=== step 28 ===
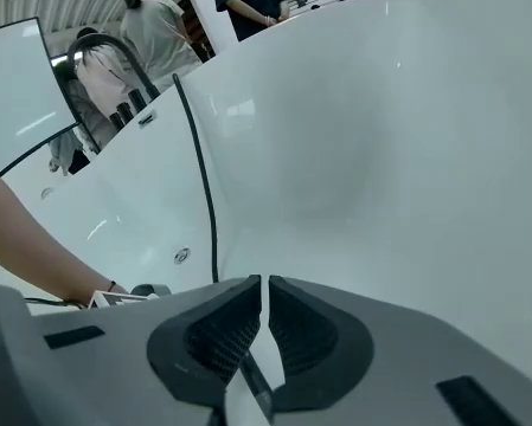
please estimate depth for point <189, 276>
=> ~19.9 inches.
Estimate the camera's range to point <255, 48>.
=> ~10.3 inches.
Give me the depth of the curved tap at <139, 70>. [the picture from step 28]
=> ~14.5 inches.
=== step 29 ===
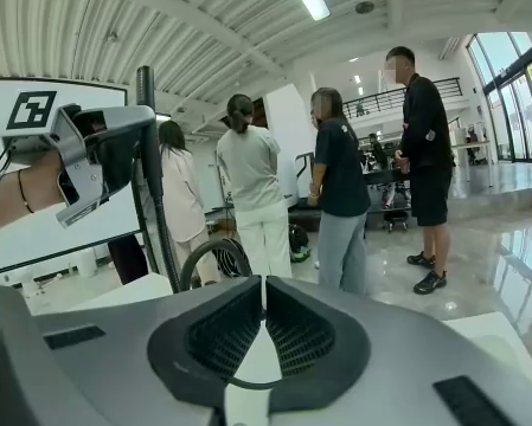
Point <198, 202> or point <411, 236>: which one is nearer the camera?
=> Point <198, 202>.
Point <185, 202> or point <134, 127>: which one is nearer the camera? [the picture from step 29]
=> Point <134, 127>.
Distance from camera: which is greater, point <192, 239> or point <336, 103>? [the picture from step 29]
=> Point <192, 239>.
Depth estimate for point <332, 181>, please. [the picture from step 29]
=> ~37.9 inches.
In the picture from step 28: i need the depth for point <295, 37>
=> ~9.0 inches.
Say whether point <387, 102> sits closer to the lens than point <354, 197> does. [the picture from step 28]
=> Yes.
